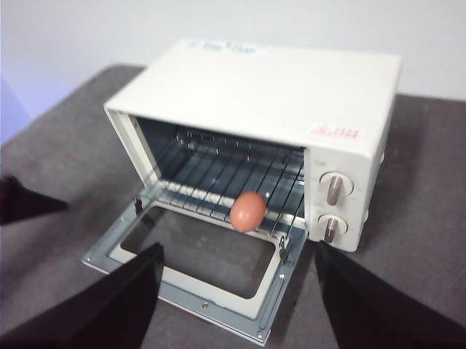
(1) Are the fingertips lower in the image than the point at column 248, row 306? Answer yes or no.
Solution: no
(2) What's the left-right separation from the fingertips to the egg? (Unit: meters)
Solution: 0.013m to the right
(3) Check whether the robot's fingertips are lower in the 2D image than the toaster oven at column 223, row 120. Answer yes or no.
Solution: yes
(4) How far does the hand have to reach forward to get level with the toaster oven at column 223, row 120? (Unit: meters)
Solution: 0.286m
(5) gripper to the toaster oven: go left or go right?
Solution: left
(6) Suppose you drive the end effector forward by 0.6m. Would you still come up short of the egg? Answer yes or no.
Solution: no
